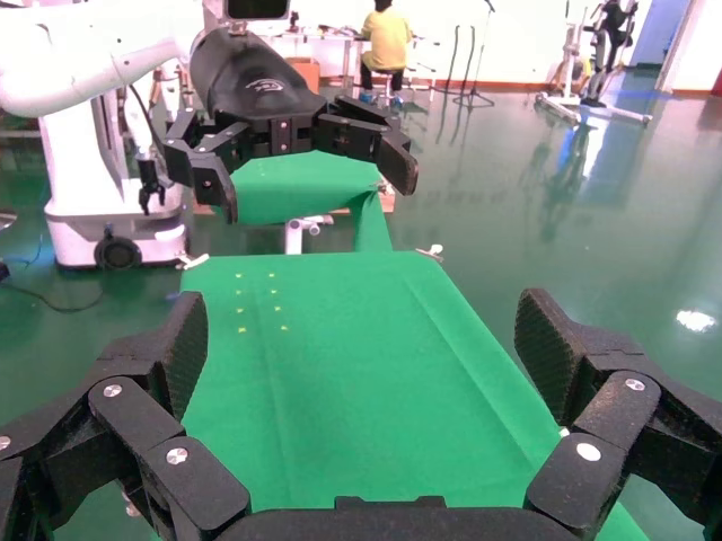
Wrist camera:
**Question:** How far does the spot at 109,283 lie from the point of view of this shot?
**Answer:** Around 6.5 ft.

**Question:** Say whether the spot at 313,450 is located less than 0.91 ft from the camera that shot this. Yes or no?
**Answer:** no

**Question:** Check which of the spot at 197,282 and the spot at 147,321 is farther from the camera.
**Answer:** The spot at 147,321 lies farther out.

**Question:** How much distance separates the camera from the spot at 226,52?
**Answer:** I'd say 1.1 ft.

**Question:** Kindly provide the distance between the spot at 226,52 and the spot at 80,189.
**Answer:** Close to 6.3 ft.

